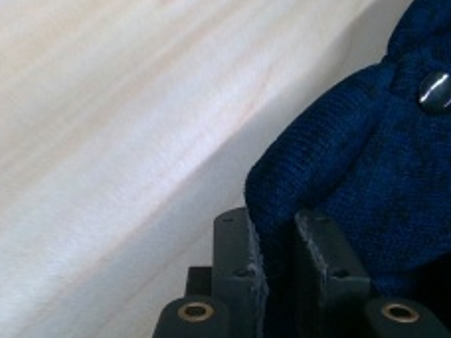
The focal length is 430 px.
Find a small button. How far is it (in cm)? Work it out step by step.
Position in the image: (438, 89)
Edge pixels: (422, 107), (450, 79)
Span in pixels = sqrt((450 - 422)**2 + (107 - 79)**2) = 40 px
Physical span ~ 1.1 cm
Depth = focal length * physical span / span in pixels = 430 * 1.1 / 40 = 11.8 cm
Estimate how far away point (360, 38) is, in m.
0.174
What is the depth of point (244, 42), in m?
0.164
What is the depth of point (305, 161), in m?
0.095
